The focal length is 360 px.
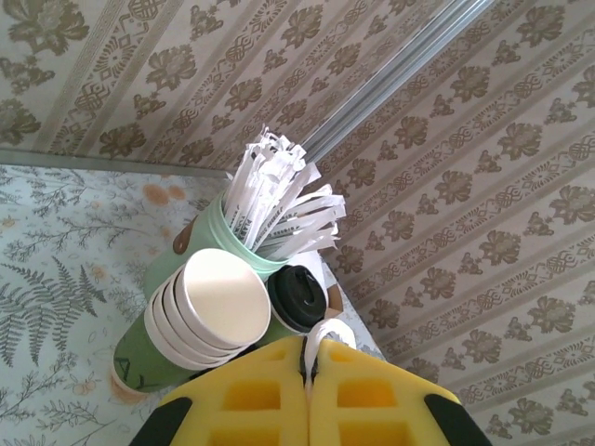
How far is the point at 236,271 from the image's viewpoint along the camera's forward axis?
0.330 m

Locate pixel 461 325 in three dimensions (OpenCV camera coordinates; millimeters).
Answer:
(316, 200, 707)

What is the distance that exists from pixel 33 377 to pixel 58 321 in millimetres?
54

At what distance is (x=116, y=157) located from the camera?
0.538m

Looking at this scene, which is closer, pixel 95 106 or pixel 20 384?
pixel 20 384

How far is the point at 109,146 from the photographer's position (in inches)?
20.15

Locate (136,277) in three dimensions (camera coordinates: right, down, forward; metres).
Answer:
(-0.195, 0.064, 0.428)

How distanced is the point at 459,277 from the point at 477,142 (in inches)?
10.22

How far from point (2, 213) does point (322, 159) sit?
2.026 feet

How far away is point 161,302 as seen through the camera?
28.7 centimetres

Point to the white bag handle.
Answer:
[314, 331]

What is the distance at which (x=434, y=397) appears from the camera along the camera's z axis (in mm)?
62

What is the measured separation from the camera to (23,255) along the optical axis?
0.352 metres

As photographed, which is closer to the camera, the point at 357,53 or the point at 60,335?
the point at 60,335

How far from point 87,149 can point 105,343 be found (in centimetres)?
27.7

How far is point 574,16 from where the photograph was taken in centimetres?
59.1

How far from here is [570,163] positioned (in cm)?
60.4

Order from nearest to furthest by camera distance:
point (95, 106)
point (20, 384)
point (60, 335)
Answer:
point (20, 384) → point (60, 335) → point (95, 106)
